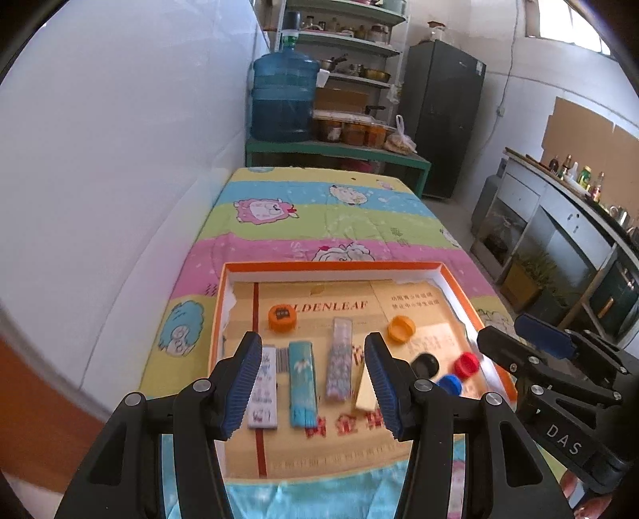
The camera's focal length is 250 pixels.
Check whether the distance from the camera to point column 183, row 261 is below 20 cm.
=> no
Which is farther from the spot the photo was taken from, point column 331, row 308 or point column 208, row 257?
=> point column 208, row 257
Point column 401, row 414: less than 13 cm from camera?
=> yes
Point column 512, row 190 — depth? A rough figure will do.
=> 103 cm
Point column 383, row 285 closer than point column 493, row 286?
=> yes
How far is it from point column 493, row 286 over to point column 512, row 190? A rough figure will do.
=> 59 cm
